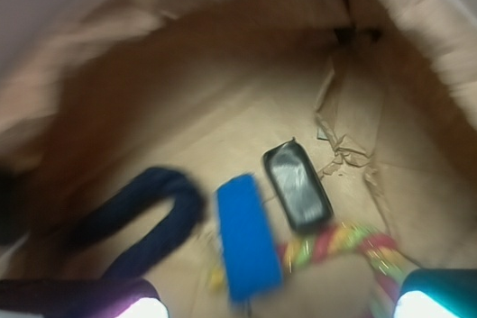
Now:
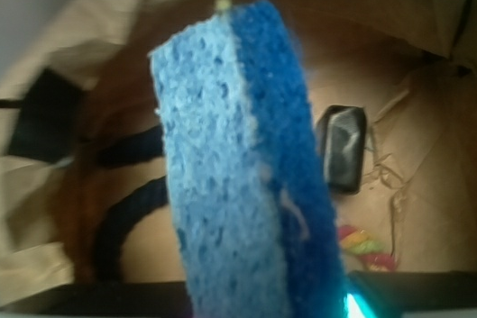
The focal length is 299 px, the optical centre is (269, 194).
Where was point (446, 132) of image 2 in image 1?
[389, 97]
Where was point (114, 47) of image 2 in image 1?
[47, 118]
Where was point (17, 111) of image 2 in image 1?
out of view
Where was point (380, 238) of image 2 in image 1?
[368, 220]
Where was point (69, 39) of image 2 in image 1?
[4, 122]
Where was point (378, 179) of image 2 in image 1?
[343, 163]
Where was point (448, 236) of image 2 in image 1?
[433, 191]
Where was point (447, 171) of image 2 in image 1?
[405, 131]
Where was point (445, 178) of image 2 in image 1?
[406, 138]
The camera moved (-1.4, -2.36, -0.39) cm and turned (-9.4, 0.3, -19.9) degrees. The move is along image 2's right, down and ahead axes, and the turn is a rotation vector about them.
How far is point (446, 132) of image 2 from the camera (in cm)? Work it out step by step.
Same point in image 1: (389, 97)
Lens distortion: too large to triangulate
Depth ≈ 18.3 cm
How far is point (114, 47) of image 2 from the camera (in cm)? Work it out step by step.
Same point in image 1: (47, 118)
Lens distortion: too large to triangulate
Depth ≈ 11.8 cm
